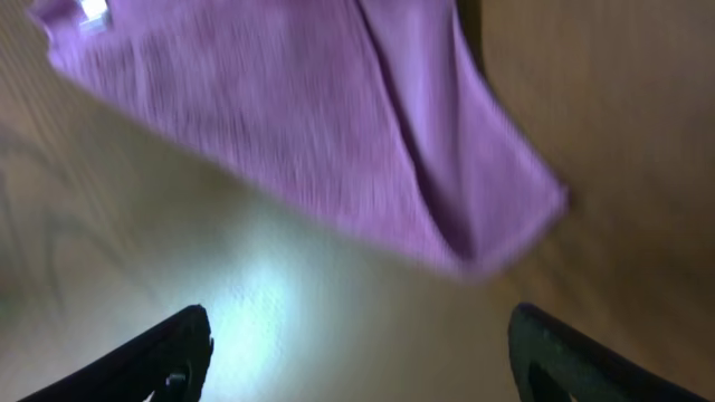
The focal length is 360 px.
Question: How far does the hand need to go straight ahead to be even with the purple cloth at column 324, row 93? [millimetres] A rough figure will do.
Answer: The purple cloth at column 324, row 93 is 166 mm ahead.

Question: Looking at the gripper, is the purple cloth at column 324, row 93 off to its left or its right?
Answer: Hmm, left.

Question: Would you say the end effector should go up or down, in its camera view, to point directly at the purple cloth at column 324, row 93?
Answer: Move the hand up.

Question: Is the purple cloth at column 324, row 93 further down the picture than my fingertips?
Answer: No.

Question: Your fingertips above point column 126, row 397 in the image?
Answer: Yes.

